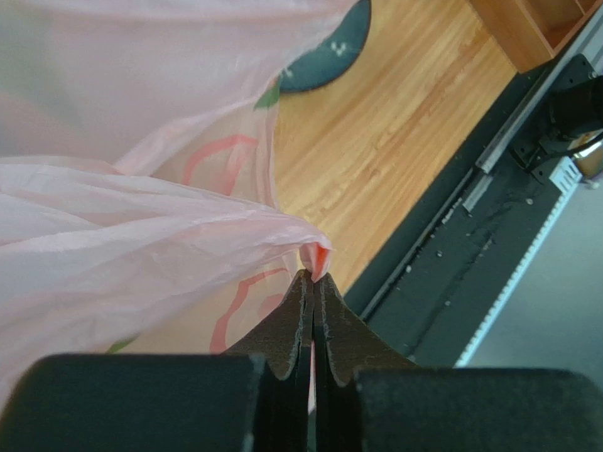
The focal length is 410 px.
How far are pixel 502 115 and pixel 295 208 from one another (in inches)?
11.88

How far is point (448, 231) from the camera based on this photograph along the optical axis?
1.504ft

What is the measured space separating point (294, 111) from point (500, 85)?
28.3 cm

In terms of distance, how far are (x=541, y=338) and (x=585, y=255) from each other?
0.443 ft

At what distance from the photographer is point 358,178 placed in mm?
427

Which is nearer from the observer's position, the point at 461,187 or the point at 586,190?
the point at 461,187

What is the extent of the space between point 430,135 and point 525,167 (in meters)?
0.141

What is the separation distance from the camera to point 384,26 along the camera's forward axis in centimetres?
45.1

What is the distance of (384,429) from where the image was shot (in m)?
0.030

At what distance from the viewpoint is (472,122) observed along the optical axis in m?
0.485

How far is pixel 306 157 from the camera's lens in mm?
409

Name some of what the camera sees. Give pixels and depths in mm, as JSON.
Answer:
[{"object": "black rail", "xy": [512, 189], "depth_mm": 493}]

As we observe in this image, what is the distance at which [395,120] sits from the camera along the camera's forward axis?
1.467 feet

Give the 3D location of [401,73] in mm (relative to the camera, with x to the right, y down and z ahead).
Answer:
(112, -172, 454)

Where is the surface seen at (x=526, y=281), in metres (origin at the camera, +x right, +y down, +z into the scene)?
(0.279, 0.069, 0.491)

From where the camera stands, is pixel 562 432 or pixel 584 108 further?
pixel 584 108

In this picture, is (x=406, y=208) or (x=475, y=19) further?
(x=475, y=19)

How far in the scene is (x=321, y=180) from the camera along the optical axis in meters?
0.412
